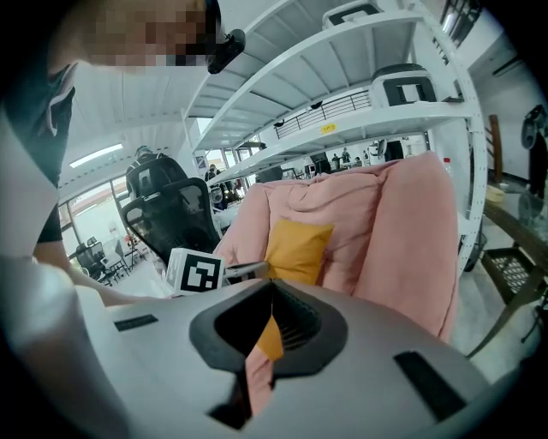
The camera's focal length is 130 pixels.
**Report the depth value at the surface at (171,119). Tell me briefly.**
The range from the camera to the surface at (171,119) is 74.4 in.

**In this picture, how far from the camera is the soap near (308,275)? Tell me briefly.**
I can't tell, because I don't see any soap.

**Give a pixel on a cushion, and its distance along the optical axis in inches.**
(297,249), 10.6 in

